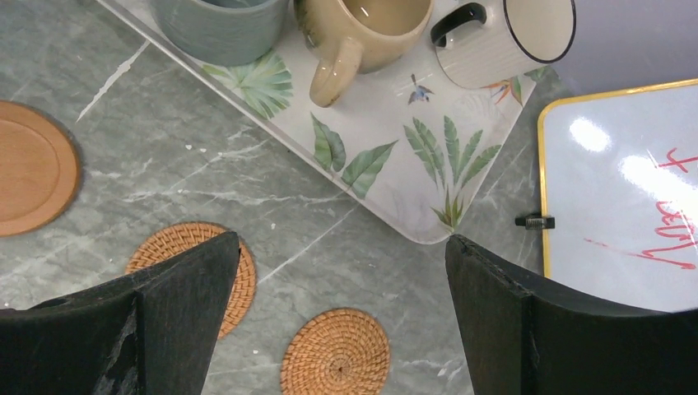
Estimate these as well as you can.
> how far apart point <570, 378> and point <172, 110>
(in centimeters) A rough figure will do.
30 centimeters
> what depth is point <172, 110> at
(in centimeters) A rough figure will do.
28 centimeters
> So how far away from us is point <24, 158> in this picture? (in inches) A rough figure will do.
9 inches
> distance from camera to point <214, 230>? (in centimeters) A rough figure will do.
29 centimeters
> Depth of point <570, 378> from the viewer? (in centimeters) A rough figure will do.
6 centimeters
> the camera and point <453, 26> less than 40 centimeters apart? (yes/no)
yes
